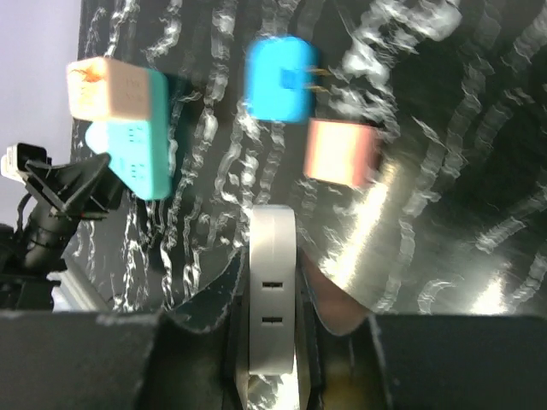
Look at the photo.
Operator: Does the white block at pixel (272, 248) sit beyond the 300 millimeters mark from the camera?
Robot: no
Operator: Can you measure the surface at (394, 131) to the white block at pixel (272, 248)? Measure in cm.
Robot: 15.9 centimeters
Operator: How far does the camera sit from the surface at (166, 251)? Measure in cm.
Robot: 43.4 centimeters
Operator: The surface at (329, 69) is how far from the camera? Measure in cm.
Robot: 26.1 centimeters
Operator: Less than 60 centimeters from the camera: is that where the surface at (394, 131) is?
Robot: yes
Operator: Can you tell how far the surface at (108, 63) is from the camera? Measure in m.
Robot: 0.322 meters
